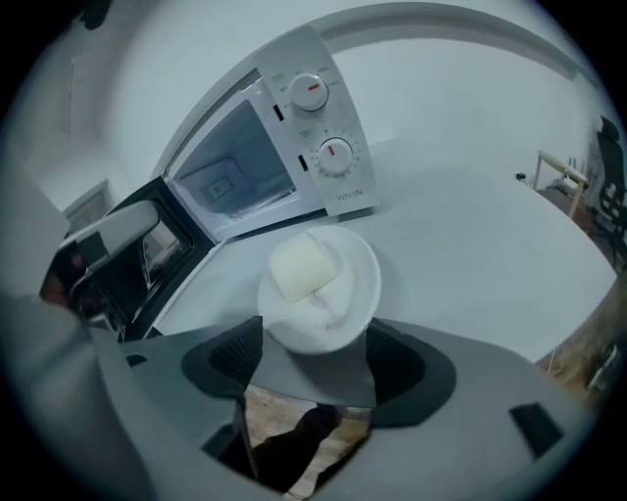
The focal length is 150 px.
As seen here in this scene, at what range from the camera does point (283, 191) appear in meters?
0.303

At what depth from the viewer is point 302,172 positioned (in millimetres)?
208

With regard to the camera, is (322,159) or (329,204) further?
(329,204)

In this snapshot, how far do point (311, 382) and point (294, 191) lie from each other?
30.8 centimetres

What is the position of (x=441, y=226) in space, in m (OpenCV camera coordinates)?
(0.148, -0.025, 0.138)

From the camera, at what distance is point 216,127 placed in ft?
0.563

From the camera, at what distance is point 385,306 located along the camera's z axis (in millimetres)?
110

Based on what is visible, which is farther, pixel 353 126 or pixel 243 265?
pixel 243 265

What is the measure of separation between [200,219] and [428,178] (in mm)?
521

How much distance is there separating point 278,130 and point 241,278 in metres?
0.229

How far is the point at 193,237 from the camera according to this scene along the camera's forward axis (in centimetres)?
31.1

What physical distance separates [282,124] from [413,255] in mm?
227

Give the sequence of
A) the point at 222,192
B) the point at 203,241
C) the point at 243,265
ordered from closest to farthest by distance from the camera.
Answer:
the point at 243,265, the point at 203,241, the point at 222,192

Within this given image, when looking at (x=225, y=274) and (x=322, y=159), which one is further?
(x=225, y=274)

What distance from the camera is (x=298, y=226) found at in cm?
27.3

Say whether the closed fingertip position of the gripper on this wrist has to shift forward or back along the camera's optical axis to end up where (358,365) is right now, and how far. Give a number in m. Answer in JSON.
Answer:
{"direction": "back", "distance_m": 0.020}

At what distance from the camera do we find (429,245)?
0.130 meters

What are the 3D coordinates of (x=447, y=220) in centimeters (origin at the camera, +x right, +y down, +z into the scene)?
(16.0, -3.3, 13.9)

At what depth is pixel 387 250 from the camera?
150 mm

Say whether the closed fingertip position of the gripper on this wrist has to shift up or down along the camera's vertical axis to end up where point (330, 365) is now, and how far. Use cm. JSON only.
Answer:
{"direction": "down", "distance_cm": 3.5}

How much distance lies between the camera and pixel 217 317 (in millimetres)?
177

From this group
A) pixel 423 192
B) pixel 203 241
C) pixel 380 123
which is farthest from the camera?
pixel 380 123

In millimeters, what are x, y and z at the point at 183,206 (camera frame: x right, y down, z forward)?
(-319, -103, 288)

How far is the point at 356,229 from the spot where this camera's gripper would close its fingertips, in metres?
0.138

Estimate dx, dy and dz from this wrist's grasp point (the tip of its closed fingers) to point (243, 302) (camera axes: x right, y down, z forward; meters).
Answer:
(-0.086, 0.020, 0.073)

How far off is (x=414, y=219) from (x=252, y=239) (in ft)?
1.014

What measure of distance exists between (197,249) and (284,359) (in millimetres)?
355
